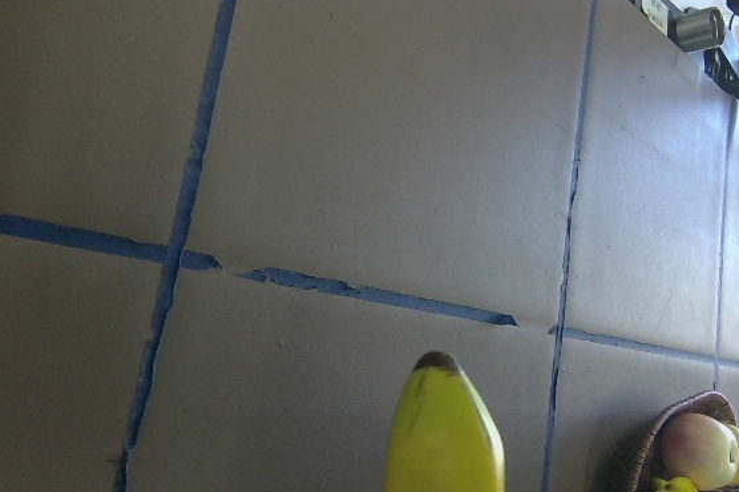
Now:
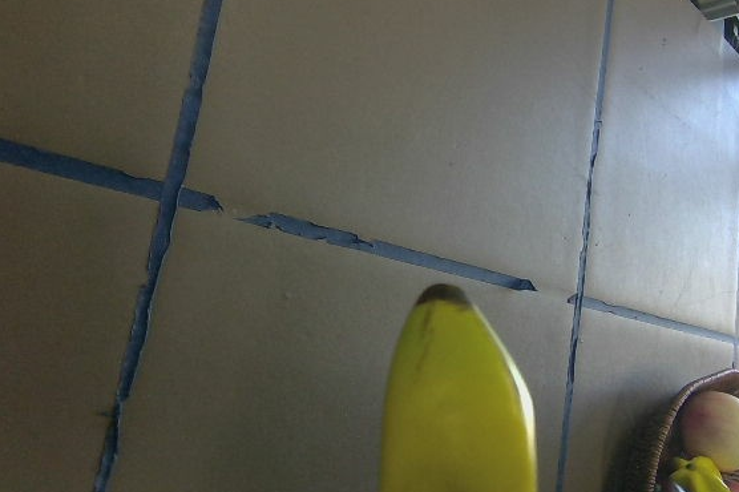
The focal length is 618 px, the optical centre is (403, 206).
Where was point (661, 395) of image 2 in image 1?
[641, 418]
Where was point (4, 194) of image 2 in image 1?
[25, 267]
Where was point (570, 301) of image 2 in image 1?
[551, 332]
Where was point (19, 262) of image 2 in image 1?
[38, 327]
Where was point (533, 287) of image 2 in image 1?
[515, 322]
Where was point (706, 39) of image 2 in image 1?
[684, 72]
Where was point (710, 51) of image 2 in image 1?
[688, 83]
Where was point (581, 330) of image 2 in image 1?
[562, 359]
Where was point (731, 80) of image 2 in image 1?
[709, 110]
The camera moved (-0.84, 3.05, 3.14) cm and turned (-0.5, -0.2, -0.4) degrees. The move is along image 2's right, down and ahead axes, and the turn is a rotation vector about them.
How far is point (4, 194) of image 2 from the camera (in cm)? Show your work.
Match in image 1: (25, 267)
Lens distortion: small
Corrected for the turn = (25, 267) rotated by (0.5, 0.2, 0.4) degrees = (28, 259)
Parallax in y = 259 - 194 = 65 px
Pixels from centre = 259 - 206 = 53 px
Depth = (focal length * move down - pixels from centre * move ahead) / parallax = (618 * 3.05 - 53 * 3.14) / 65 = (1884.9 - 166.42) / 65 = 1718.48 / 65 = 26.4 cm
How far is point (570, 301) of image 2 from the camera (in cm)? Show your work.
Match in image 1: (551, 332)
Lens distortion: small
Corrected for the turn = (551, 332) rotated by (0.5, 0.2, 0.4) degrees = (552, 328)
Parallax in y = 328 - 301 = 27 px
Pixels from centre = 328 - 206 = 122 px
Depth = (focal length * move down - pixels from centre * move ahead) / parallax = (618 * 3.05 - 122 * 3.14) / 27 = (1884.9 - 383.08) / 27 = 1501.82 / 27 = 55.6 cm
